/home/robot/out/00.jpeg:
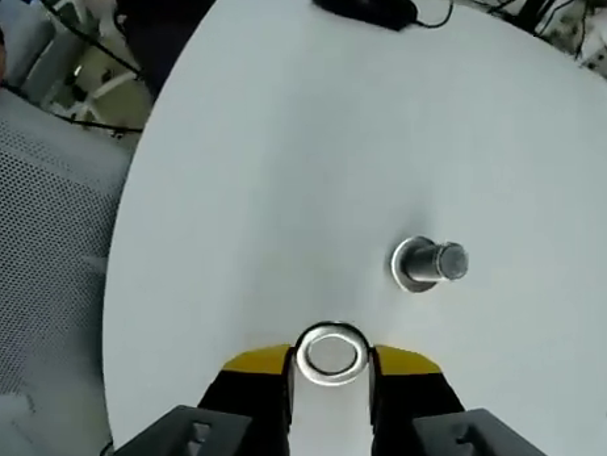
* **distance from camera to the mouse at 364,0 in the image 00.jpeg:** 199 millimeters
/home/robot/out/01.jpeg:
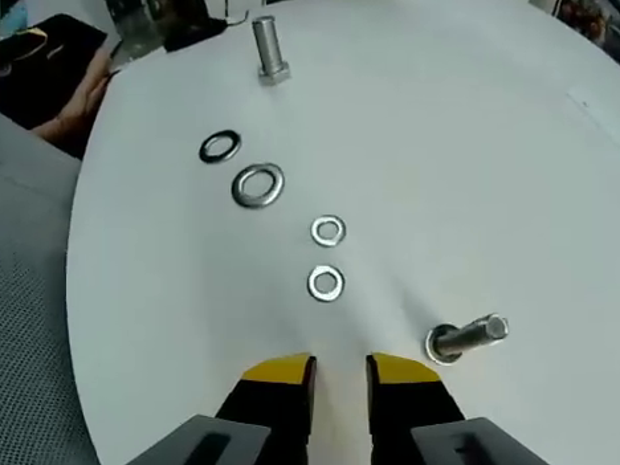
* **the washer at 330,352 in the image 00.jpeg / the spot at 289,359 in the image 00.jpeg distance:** 96 millimeters
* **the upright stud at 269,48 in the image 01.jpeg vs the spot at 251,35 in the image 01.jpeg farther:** the spot at 251,35 in the image 01.jpeg
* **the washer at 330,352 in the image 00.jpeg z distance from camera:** 181 millimeters
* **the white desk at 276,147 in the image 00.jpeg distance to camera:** 206 millimeters
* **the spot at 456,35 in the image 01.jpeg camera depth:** 285 millimeters
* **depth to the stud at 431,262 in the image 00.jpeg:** 127 millimeters
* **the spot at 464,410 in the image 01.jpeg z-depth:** 105 millimeters
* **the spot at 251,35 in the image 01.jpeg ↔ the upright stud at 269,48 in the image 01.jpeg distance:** 173 millimeters
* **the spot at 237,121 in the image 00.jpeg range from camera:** 213 millimeters
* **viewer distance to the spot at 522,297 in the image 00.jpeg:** 173 millimeters
